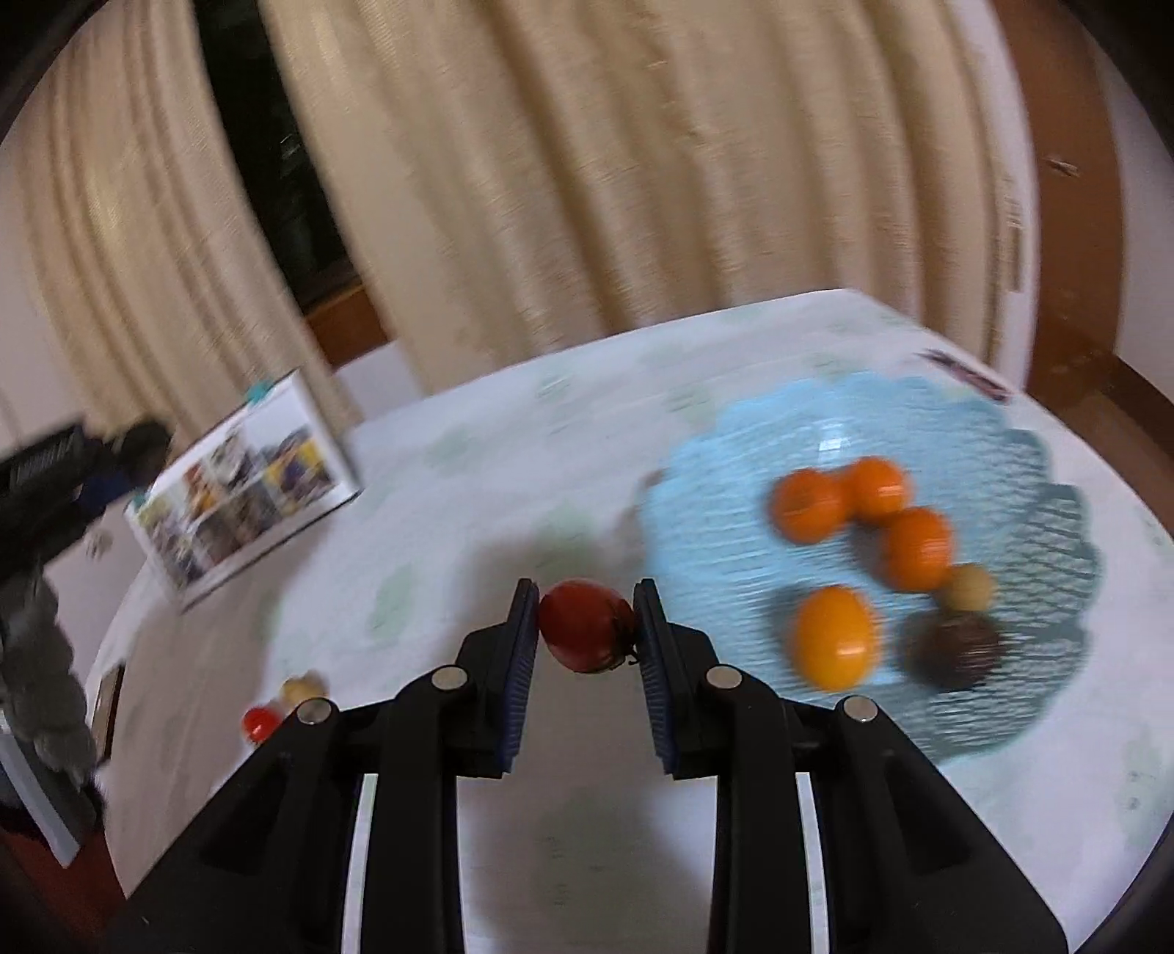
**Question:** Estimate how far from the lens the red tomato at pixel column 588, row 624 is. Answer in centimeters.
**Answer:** approximately 11.1 cm

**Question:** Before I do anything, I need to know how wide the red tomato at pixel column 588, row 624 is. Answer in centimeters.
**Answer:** approximately 2.5 cm

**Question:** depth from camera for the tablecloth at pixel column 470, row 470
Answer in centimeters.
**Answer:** approximately 37.6 cm

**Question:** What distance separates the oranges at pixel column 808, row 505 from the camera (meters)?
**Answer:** approximately 0.196 m

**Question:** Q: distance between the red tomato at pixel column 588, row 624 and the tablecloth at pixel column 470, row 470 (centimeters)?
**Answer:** approximately 28.6 cm

